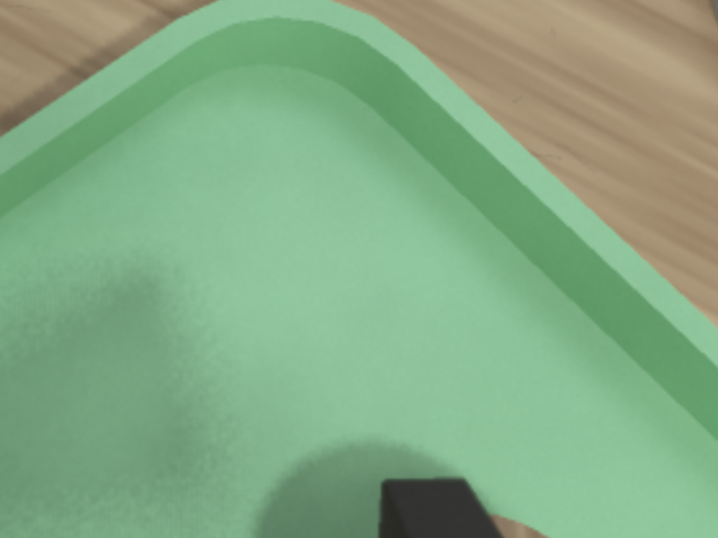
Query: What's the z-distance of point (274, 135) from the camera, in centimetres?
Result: approx. 21.7cm
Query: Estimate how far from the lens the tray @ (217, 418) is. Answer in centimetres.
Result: approx. 19.0cm
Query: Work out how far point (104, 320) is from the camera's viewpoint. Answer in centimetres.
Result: approx. 19.1cm
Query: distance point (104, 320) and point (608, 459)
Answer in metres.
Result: approx. 0.098m
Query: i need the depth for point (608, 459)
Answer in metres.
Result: approx. 0.208m
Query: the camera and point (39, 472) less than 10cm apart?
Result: no
